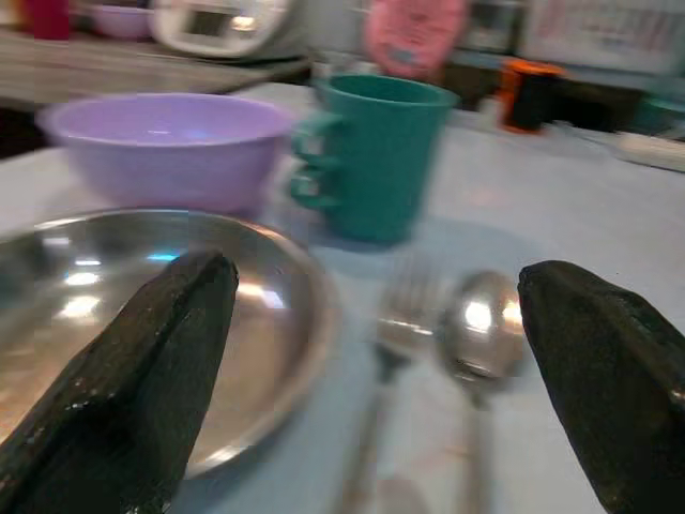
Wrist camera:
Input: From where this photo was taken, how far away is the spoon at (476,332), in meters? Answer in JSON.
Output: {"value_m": 0.196}
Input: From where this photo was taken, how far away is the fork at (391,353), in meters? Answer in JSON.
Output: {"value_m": 0.196}
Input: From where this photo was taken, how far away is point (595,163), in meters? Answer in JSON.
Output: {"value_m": 0.509}
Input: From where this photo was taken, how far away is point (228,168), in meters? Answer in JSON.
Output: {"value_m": 0.231}
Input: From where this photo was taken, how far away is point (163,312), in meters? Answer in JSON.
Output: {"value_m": 0.068}
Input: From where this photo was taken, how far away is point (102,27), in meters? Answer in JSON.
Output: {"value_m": 0.947}
